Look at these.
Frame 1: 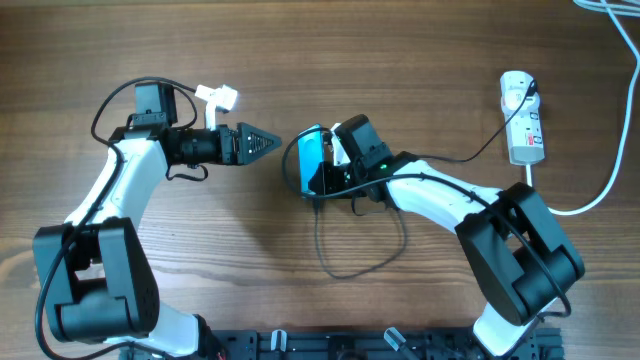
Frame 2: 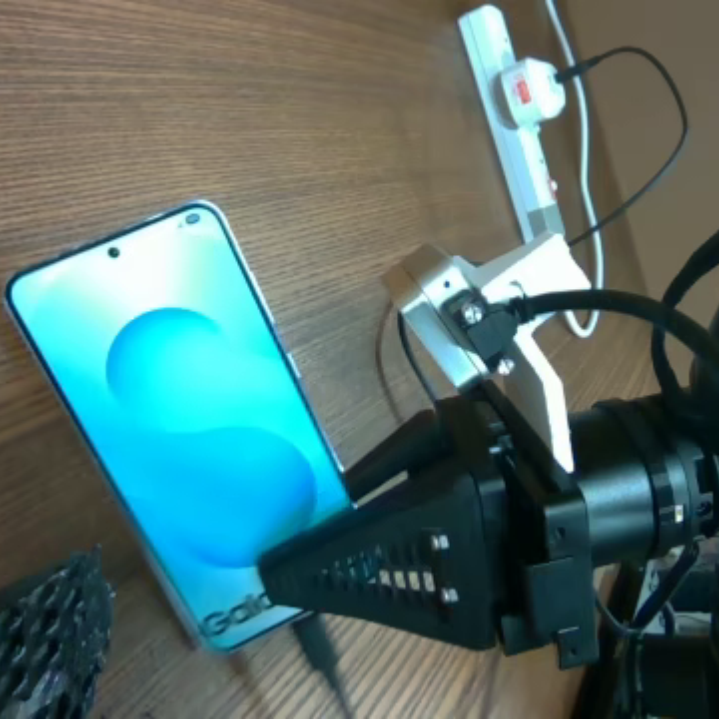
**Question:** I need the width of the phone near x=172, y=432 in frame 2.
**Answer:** 6.3 cm or so.

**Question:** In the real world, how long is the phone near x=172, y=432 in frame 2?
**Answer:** Best guess, 14.0 cm.

